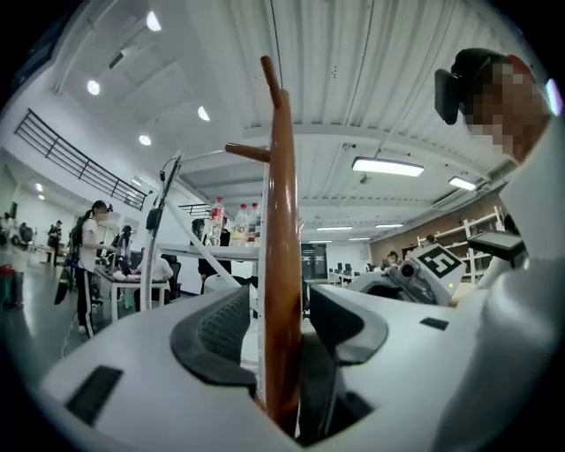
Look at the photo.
**What's the depth to pixel (363, 181)? Give it in feet.**
approx. 6.0 feet

**What's the depth to pixel (347, 267)? Give it in feet.**
approx. 16.3 feet

**What's the depth to pixel (206, 109)? Give it in feet.**
approx. 3.6 feet

**What's the depth to pixel (305, 121)? Give it in feet.**
approx. 4.4 feet

**What's the depth to pixel (339, 232)? Give it in feet.**
approx. 16.1 feet

